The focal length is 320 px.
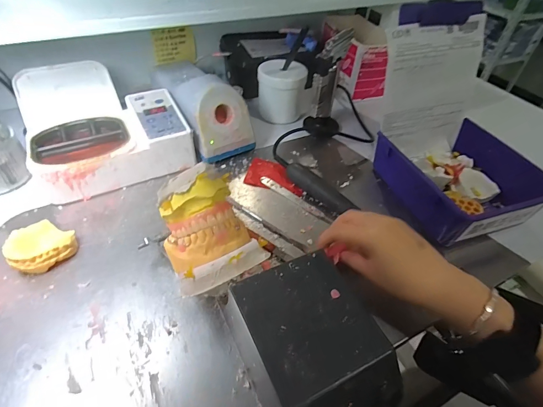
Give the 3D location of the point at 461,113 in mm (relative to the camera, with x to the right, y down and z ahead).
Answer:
(272, -129, 463)

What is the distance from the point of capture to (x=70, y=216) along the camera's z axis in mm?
386

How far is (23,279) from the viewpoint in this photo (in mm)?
325

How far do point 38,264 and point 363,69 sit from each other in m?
0.554

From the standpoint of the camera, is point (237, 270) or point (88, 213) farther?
point (88, 213)

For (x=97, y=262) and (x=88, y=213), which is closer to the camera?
(x=97, y=262)

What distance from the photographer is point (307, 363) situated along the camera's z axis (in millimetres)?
205

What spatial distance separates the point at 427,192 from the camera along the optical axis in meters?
0.366

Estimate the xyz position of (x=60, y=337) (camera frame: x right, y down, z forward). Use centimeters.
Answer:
(-18.8, 11.9, 28.7)

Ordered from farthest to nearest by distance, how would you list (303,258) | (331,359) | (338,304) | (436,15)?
(436,15), (303,258), (338,304), (331,359)

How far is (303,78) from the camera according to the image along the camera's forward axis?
1.688 feet

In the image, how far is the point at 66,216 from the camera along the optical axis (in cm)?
38.5

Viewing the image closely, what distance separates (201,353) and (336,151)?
0.348 m

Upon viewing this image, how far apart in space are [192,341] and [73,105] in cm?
39.4

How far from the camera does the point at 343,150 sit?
20.03 inches

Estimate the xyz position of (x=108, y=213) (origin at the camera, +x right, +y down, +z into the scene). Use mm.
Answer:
(-199, 12, 394)

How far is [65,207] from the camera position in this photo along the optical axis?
0.397 meters

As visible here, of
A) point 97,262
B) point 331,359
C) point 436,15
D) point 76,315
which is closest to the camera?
point 331,359

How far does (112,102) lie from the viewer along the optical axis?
49.1 centimetres

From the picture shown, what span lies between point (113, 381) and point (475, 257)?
39.5cm

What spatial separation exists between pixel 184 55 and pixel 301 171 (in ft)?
1.175

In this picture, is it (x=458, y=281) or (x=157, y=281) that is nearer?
(x=458, y=281)

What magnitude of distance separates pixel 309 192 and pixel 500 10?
7.862 feet
